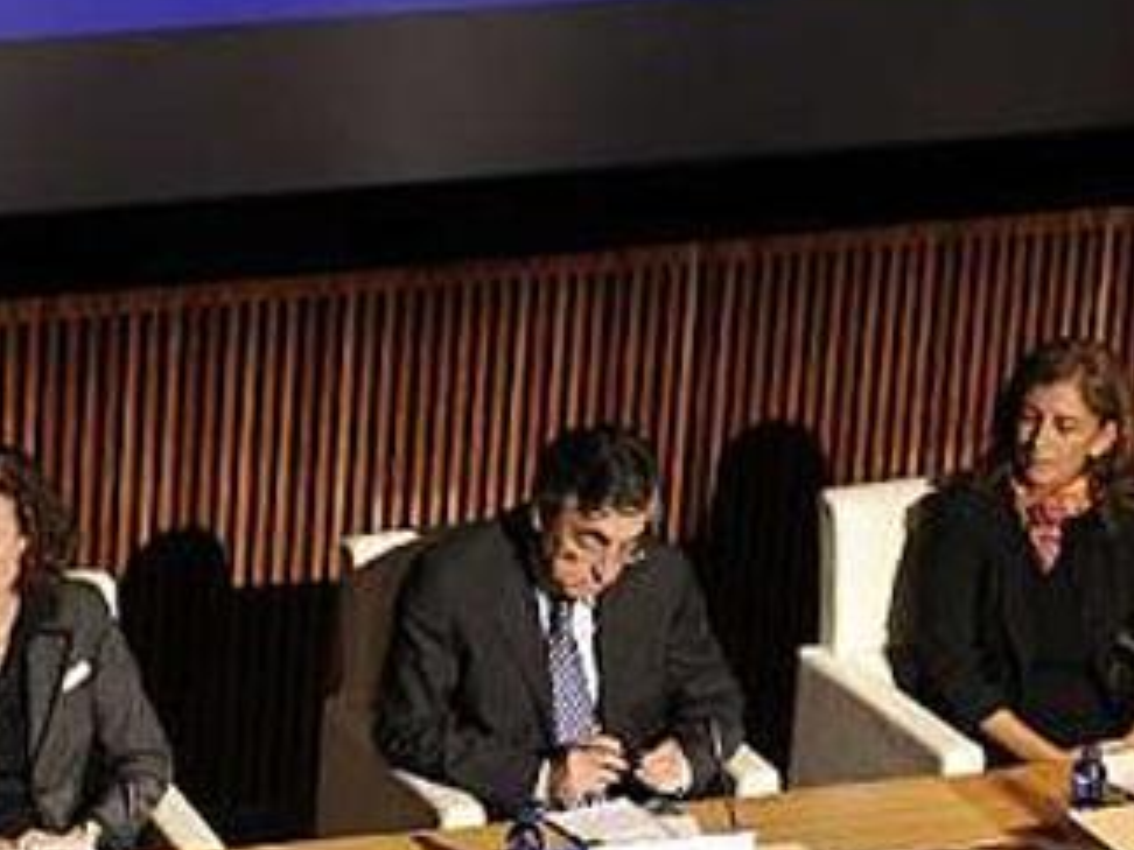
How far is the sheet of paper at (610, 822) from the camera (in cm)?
612.1
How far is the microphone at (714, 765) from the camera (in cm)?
698.0
